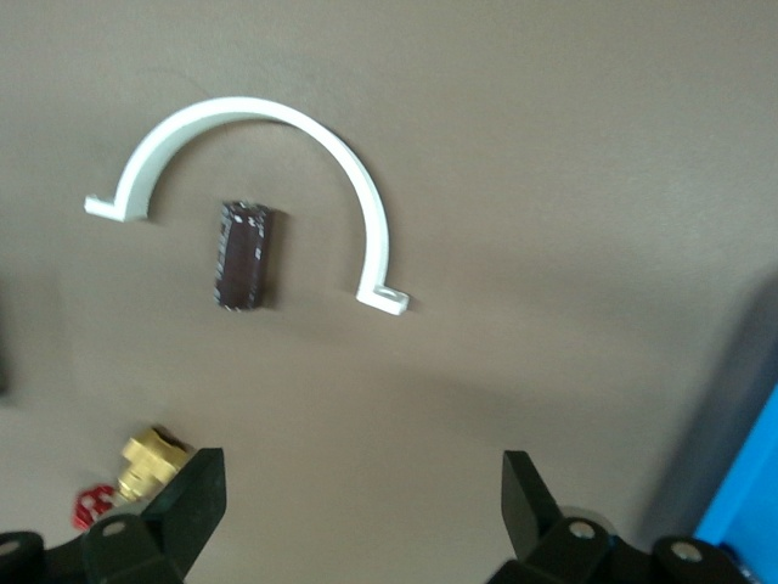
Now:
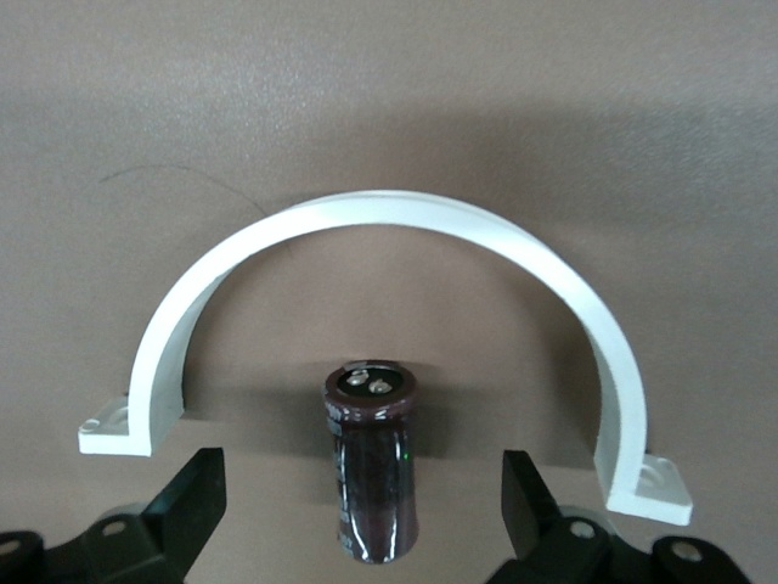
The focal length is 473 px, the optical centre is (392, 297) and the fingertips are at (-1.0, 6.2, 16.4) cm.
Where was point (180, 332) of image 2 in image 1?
[157, 156]
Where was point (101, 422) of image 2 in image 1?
[99, 196]
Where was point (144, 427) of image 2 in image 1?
[123, 203]
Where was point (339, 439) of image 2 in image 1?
[225, 229]
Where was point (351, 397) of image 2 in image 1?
[237, 207]
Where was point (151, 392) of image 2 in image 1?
[132, 185]
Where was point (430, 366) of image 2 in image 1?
[286, 212]
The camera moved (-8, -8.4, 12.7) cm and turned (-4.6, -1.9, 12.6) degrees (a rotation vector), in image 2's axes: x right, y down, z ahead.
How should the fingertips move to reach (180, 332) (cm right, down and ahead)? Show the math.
In image 1: (157, 156)
Lens distortion: small
With the camera's turn undone = (157, 156) rotated by (4.6, 1.9, -12.6) degrees = (142, 171)
Disparity in y = 171 - 332 = -161 px
Pixels from centre = 171 - 297 = -126 px
Depth = (focal length * move down - pixels from centre * move ahead) / disparity = (473 * (-8.4) - (-126) * 12.7) / (-161) = (-3973.2 - (-1600.2)) / (-161) = -2373 / (-161) = 14.7 cm
Right of the camera = (x - centre x) * depth / focal length = (180 - 392) * 14.7 / 473 = -6.6 cm
Down from the camera = (y - centre y) * depth / focal length = (332 - 297) * 14.7 / 473 = 1.1 cm
Offset = (right, down, depth) - fingertips = (-6.6, 1.1, 14.7) - (-1.0, 6.2, 16.4) = (-5.6, -5.1, -1.7) cm
Between the fingers? no
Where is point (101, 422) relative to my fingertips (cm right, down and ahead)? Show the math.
In image 1: (99, 196)
Lens distortion: small
With the camera's turn undone = (99, 196) rotated by (4.6, 1.9, -12.6) degrees = (97, 223)
Disparity in y = 223 - 422 = -199 px
Pixels from centre = 223 - 297 = -74 px
Depth = (focal length * move down - pixels from centre * move ahead) / disparity = (473 * (-8.4) - (-74) * 12.7) / (-199) = (-3973.2 - (-939.8)) / (-199) = -3033.4 / (-199) = 15.2 cm
Right of the camera ~ -9.5 cm
Down from the camera ~ 4.1 cm
Offset = (right, down, depth) - fingertips = (-9.5, 4.1, 15.2) - (-1.0, 6.2, 16.4) = (-8.5, -2.1, -1.2) cm
Between the fingers? no
